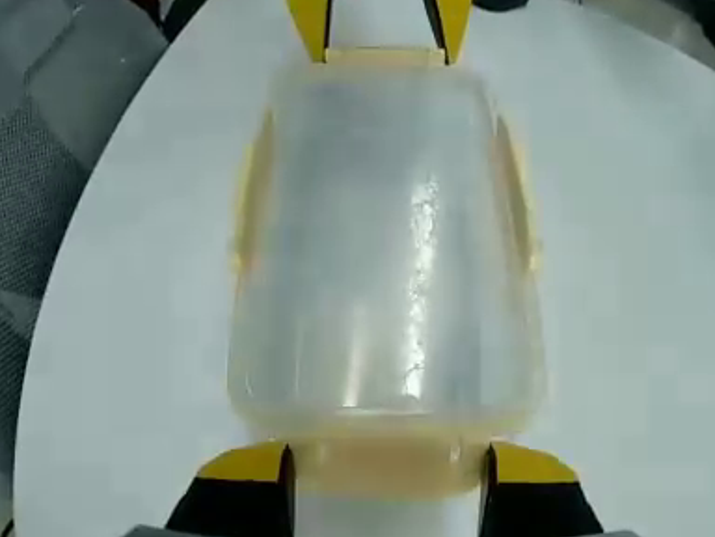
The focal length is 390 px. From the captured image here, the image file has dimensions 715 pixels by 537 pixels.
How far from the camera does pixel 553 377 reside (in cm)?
21.2

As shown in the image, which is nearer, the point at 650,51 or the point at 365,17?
the point at 365,17

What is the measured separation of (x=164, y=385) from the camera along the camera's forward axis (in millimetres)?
200

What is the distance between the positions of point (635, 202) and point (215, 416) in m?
0.356

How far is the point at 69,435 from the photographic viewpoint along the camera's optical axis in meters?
0.179

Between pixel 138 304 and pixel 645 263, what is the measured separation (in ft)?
1.197

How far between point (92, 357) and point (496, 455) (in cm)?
23.0

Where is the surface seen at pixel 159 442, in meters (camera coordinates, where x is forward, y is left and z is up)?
(0.186, 0.112, -0.098)

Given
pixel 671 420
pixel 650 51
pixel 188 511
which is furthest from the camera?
pixel 650 51

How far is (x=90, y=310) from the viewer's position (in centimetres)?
21.3

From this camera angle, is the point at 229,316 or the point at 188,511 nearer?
the point at 188,511

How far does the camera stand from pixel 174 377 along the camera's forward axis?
20.2cm

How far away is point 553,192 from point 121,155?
342 mm

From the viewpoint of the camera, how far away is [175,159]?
0.264 m

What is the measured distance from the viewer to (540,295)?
23.4cm

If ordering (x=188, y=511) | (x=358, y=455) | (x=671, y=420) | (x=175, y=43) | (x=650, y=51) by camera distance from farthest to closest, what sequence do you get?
(x=650, y=51)
(x=175, y=43)
(x=671, y=420)
(x=358, y=455)
(x=188, y=511)

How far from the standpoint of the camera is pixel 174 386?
0.656 ft

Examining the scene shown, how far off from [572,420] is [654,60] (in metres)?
0.548

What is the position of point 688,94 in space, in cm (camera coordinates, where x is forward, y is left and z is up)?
(37.6, -47.7, 25.1)

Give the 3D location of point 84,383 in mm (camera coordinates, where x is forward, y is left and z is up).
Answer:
(194, 170, -72)

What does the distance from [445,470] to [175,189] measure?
0.798 ft

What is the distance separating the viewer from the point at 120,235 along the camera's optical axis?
0.236 m

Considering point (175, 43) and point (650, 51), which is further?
point (650, 51)
